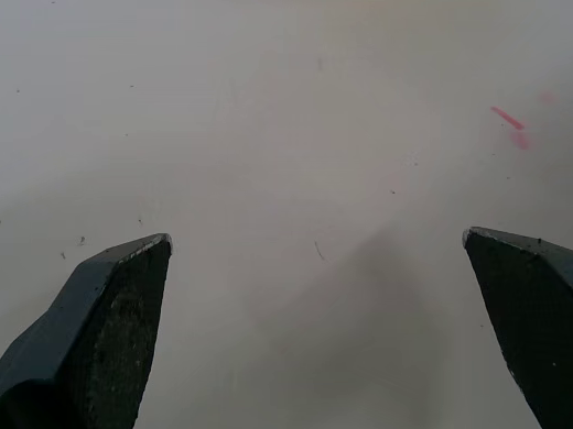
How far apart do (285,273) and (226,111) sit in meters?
0.067

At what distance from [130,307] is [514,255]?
71 millimetres

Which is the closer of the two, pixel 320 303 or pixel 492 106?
pixel 320 303

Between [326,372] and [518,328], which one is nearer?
[518,328]

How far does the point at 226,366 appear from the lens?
10.6cm

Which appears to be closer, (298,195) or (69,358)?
(69,358)

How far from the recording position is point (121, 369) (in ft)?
0.229

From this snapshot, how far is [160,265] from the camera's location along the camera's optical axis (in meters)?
0.092

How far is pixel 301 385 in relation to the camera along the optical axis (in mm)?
106

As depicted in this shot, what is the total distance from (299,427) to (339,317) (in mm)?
29

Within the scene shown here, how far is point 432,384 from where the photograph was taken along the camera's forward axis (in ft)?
0.345

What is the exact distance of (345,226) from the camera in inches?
5.20

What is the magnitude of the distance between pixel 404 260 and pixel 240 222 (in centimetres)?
4.9

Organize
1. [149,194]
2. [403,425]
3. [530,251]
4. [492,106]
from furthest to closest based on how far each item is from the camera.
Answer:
[492,106], [149,194], [403,425], [530,251]

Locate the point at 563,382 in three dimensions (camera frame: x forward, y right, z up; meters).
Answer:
(0.070, 0.044, -0.027)

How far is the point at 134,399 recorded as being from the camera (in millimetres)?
75

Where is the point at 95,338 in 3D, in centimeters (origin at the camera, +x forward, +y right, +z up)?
(6.2, -2.8, -1.8)

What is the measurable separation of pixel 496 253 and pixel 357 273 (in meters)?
0.043

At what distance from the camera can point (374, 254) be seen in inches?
5.00

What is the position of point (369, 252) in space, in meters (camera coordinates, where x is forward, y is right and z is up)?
(0.127, 0.024, -0.011)

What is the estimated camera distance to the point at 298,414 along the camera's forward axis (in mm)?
102

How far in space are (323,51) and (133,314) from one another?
140 mm

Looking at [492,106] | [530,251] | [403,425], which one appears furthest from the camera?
[492,106]
